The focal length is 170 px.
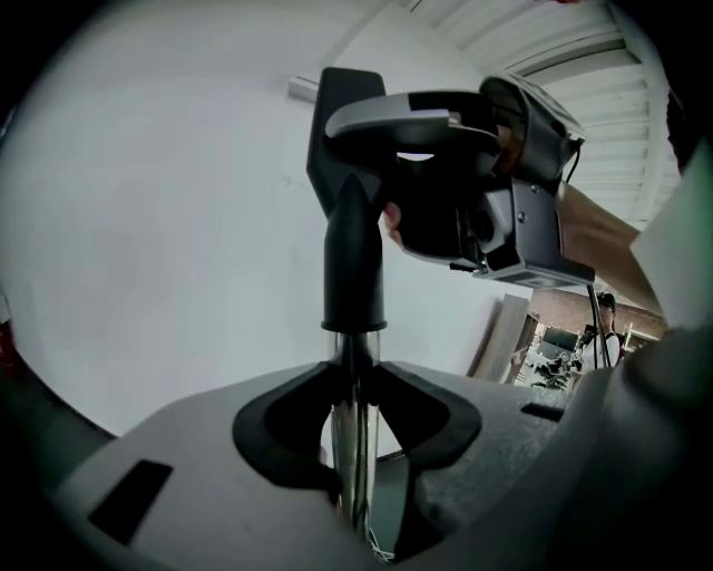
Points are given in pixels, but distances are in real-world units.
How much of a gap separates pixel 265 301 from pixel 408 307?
1.250 feet

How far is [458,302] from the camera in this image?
1.934 feet

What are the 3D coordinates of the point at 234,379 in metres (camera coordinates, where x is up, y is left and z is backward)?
(-0.232, 0.294, -0.323)

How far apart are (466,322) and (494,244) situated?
2.348ft

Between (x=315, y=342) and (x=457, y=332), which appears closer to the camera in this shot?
(x=315, y=342)

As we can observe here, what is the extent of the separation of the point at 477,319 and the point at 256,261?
88.5cm

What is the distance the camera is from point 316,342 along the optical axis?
0.391 m

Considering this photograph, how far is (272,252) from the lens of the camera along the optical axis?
320 millimetres

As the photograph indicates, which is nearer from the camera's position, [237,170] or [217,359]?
[237,170]

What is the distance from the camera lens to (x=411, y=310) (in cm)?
49.3

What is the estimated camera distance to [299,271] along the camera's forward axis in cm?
34.9

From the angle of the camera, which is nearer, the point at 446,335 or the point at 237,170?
the point at 237,170

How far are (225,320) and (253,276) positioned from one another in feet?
0.383

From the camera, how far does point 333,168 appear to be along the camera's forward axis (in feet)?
0.335

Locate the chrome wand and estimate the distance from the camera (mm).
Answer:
[357, 379], 99 mm

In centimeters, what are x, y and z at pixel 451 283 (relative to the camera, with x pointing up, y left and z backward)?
(0.1, -34.2, -55.3)

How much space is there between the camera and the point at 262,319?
1.094ft

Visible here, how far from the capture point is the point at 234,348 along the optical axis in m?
0.316
